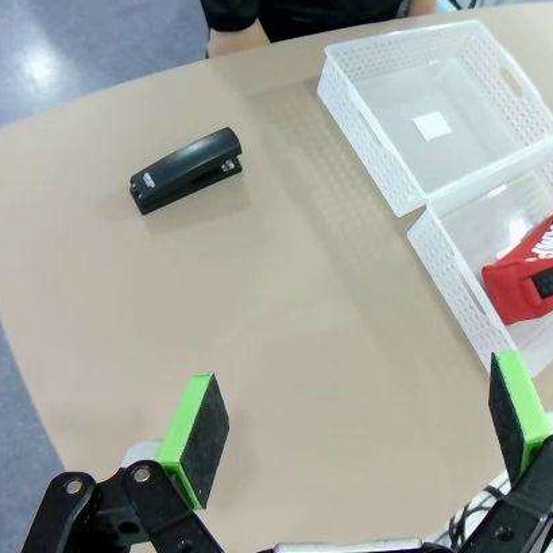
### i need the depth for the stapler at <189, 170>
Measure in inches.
~18.2 in

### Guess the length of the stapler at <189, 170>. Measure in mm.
~119 mm

